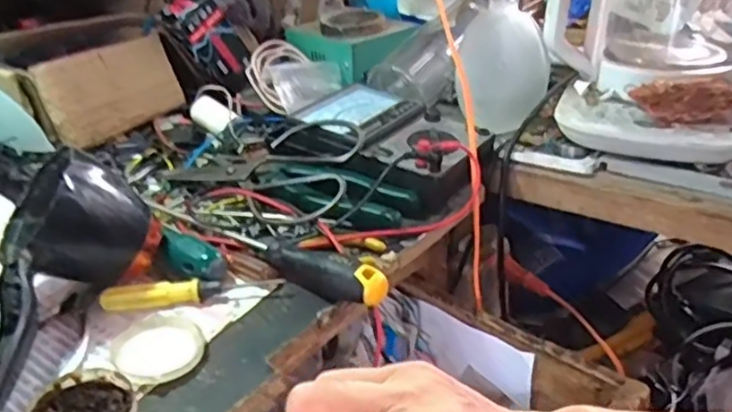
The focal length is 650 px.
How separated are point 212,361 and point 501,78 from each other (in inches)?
14.76

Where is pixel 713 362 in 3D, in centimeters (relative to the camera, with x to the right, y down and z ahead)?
(42.5, 19.1, 79.9)

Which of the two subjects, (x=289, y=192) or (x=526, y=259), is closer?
(x=289, y=192)

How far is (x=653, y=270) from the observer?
899 mm

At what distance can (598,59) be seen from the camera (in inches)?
24.17

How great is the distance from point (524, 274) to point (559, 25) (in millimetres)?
244

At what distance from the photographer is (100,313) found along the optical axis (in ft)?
1.48

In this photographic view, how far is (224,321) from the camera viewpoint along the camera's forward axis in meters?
0.44

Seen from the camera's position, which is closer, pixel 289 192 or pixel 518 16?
pixel 289 192

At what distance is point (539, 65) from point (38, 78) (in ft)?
1.54

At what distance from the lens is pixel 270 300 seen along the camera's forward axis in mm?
457

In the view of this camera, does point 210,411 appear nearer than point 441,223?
Yes

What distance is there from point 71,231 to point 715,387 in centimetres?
73.5

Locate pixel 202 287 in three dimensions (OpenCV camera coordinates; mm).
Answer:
(-113, 57, 452)

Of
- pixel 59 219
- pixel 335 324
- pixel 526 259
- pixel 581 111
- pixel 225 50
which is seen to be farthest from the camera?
pixel 526 259

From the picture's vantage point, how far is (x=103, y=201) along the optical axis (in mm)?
431

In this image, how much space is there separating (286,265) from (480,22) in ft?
0.97

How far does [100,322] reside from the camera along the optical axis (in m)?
0.44

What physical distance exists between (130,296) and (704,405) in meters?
0.68

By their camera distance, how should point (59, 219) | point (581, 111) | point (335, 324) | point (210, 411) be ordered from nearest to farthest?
point (210, 411), point (59, 219), point (335, 324), point (581, 111)

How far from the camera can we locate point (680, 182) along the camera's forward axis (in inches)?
21.06

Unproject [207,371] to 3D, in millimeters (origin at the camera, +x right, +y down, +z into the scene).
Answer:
(-97, 101, 401)

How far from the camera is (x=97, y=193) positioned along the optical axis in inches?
16.86
